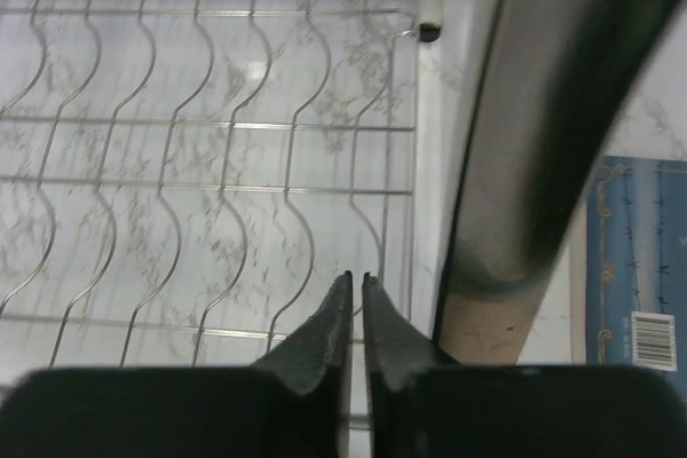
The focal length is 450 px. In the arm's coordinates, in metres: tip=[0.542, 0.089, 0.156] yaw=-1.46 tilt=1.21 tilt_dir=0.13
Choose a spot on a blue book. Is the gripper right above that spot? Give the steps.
Blue book: pixel (660, 215)
Where the gripper would land: (372, 333)
Gap right in the picture ≈ 0.175 m
Gap up in the picture ≈ 0.062 m
Picture right, in the arm's axes = (cos(yaw), sin(yaw)) = (cos(-1.46), sin(-1.46)) = (0.111, -0.994)
Picture up, in the arm's axes = (-sin(yaw), cos(yaw)) = (0.994, 0.111)
Move = gap right × picture right + gap up × picture up = 0.175 × (0.111, -0.994) + 0.062 × (0.994, 0.111) = (0.081, -0.167) m
Target = tip + move = (0.542, 0.089) + (0.081, -0.167) = (0.623, -0.078) m
Distance to move = √(0.081² + (-0.167)²) = 0.186 m
Lined up (within 0.02 m)? 0.186 ≥ 0.02, so no
